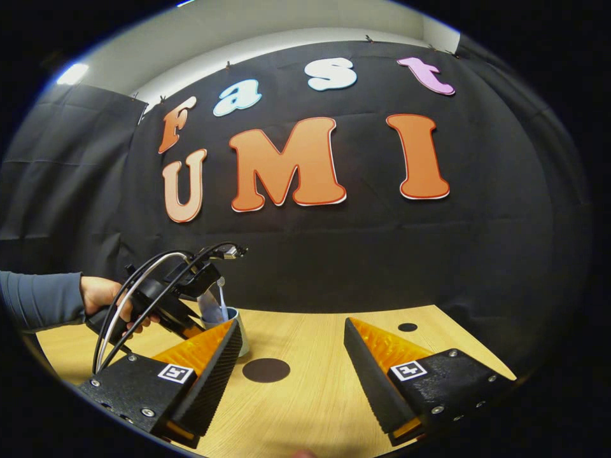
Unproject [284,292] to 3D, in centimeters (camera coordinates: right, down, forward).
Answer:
(-6.2, 22.7, 60.7)

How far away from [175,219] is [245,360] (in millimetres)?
678

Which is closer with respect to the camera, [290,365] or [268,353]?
[290,365]

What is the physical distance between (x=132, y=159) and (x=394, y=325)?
4.701ft

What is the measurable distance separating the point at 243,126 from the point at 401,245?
66.1 cm

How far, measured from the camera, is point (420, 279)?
0.497 metres

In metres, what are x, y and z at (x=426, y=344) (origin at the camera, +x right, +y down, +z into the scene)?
(0.268, 0.274, 0.311)

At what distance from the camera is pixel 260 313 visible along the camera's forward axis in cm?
58.7

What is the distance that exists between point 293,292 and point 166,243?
0.611m

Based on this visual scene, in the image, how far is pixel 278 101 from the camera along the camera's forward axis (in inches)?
22.43

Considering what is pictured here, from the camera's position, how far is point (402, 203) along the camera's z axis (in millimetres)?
486

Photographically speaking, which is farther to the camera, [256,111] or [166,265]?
[166,265]

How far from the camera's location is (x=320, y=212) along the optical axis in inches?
21.53

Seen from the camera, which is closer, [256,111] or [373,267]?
[373,267]

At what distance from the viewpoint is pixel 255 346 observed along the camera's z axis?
0.379m

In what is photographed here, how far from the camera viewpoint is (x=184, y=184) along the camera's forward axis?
0.693 m

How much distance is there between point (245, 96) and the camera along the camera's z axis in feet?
1.999

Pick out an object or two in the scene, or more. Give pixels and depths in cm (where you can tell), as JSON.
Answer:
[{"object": "desktop", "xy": [312, 388], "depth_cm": 23.2}, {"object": "coaster", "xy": [266, 369], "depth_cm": 28.8}, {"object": "grey sleeve", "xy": [38, 298]}, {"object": "cup", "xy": [244, 348]}]
